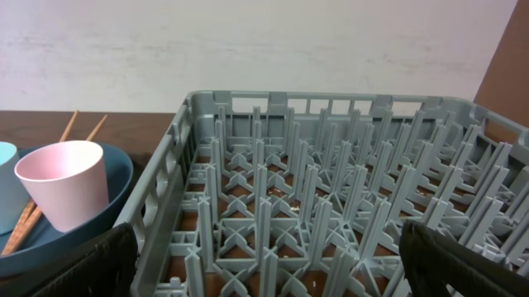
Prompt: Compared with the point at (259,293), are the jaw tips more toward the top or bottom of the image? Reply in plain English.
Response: The jaw tips are nearer the top of the image than the point at (259,293).

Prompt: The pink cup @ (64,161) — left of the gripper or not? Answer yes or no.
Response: Yes.

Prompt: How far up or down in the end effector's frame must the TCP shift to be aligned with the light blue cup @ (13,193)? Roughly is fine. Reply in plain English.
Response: For the arm to point straight at the light blue cup @ (13,193), its up/down shift in the gripper's own frame is 4 inches down.

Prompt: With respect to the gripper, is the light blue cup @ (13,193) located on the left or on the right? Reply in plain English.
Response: To line up with the light blue cup @ (13,193), the gripper must shift left.

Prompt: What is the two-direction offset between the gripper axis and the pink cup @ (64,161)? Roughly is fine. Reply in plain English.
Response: The sideways and vertical offset from the gripper's axis to the pink cup @ (64,161) is 9 inches left and 3 inches down.

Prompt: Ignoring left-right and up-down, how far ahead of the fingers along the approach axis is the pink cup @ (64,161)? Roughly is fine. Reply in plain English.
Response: The pink cup @ (64,161) lies ahead of the gripper tips, along the gripper axis, by 8 inches.

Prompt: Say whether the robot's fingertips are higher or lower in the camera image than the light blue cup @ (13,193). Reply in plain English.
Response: In the camera image, the robot's fingertips appear lower than the light blue cup @ (13,193).

